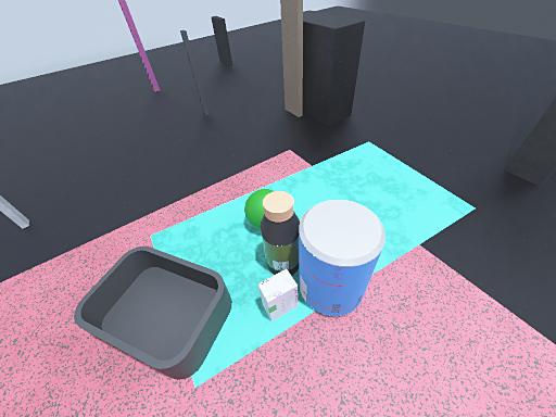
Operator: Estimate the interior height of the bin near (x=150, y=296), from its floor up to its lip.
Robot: roughly 3.7 centimeters
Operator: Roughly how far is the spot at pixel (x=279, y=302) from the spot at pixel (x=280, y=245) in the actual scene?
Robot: roughly 5.6 centimeters
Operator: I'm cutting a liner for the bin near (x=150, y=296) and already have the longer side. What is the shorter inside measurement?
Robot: roughly 8.6 centimeters
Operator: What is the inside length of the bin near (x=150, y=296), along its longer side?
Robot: roughly 12.2 centimeters
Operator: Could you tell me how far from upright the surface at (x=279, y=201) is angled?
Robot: roughly 90°
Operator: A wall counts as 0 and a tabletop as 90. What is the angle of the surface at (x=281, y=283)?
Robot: roughly 90°
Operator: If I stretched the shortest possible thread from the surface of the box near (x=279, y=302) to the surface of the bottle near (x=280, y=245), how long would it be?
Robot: roughly 1.8 centimeters
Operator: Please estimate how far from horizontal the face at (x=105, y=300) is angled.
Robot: roughly 90°
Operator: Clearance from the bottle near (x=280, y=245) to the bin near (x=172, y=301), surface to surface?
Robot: roughly 5.5 centimeters
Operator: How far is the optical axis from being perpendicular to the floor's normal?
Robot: roughly 46°
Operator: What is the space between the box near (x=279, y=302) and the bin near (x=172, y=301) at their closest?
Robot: roughly 3.5 centimeters
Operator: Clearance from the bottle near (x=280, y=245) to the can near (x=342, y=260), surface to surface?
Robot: roughly 0.7 centimeters
